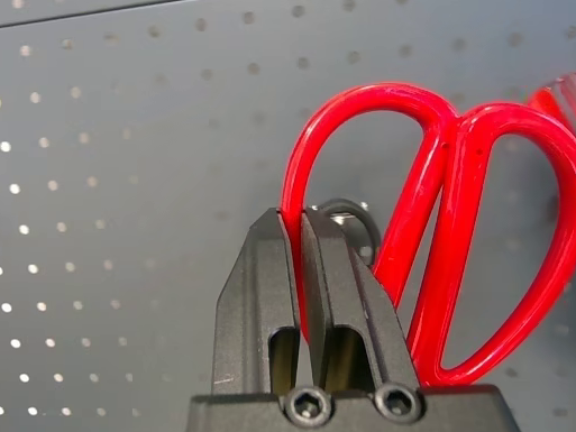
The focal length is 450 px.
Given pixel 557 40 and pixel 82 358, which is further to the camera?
pixel 82 358

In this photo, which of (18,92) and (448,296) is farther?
(18,92)

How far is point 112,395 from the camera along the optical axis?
0.273m

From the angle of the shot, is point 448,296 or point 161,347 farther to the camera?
point 161,347

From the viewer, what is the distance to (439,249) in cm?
12.3

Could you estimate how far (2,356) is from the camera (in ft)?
0.918

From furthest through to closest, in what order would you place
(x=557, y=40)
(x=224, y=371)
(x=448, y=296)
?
1. (x=557, y=40)
2. (x=448, y=296)
3. (x=224, y=371)

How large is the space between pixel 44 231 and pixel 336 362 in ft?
0.745

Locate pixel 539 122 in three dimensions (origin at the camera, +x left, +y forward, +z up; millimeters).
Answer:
(-70, 124, 26)

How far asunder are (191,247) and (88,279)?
0.229 ft

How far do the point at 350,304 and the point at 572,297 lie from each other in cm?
18.8

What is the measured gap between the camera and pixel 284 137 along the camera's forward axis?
0.222m

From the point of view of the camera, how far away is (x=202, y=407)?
62 millimetres

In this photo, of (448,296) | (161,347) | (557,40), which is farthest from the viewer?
(161,347)

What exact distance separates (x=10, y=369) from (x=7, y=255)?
0.260ft

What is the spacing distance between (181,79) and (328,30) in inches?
3.02

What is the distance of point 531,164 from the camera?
8.22 inches

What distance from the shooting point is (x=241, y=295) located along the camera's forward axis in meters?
0.094

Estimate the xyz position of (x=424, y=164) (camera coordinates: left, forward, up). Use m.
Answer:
(-0.038, 0.124, 0.014)

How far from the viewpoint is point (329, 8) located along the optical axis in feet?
0.670

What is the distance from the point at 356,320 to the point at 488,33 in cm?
17.0

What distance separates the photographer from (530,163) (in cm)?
20.9

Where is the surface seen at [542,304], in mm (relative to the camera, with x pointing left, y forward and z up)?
(-80, 140, -28)
